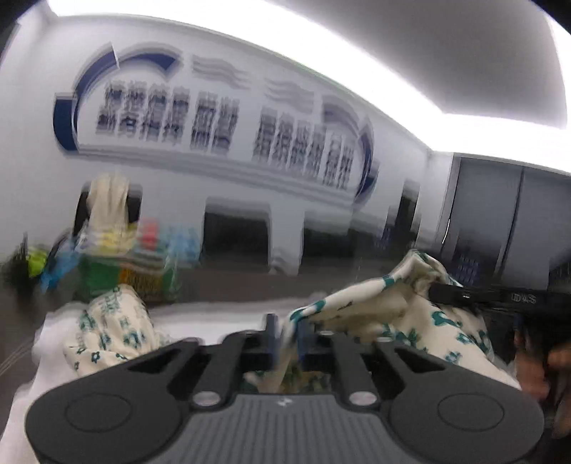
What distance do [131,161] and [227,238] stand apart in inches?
53.80

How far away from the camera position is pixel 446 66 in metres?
2.02

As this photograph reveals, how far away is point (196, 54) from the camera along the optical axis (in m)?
1.99

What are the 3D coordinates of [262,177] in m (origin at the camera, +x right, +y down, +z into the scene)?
(-0.261, -0.875, 2.786)

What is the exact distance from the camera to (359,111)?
3073 mm

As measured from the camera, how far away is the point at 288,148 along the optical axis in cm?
281.9

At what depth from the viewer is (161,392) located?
0.06m

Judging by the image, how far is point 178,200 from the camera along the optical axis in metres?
2.44

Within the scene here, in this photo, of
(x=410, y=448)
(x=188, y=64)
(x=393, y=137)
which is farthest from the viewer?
(x=393, y=137)

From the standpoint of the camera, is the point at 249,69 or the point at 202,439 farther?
the point at 249,69

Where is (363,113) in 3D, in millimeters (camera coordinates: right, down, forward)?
(1044, -1961, 3106)

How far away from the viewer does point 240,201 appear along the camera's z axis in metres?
2.76

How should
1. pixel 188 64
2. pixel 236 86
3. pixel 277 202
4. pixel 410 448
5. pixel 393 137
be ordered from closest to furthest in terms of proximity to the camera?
pixel 410 448
pixel 188 64
pixel 236 86
pixel 277 202
pixel 393 137

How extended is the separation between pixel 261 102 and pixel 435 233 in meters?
3.42

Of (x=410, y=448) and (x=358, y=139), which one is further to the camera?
(x=358, y=139)

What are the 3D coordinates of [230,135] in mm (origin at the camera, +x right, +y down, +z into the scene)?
(-571, -1261, 2475)

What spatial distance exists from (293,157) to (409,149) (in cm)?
213.3

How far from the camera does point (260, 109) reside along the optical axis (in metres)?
2.52

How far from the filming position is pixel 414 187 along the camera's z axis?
3960 millimetres

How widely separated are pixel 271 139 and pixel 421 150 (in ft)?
9.01

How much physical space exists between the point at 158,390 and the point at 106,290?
0.71m

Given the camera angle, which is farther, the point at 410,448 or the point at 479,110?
the point at 479,110

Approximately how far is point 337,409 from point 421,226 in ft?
15.46
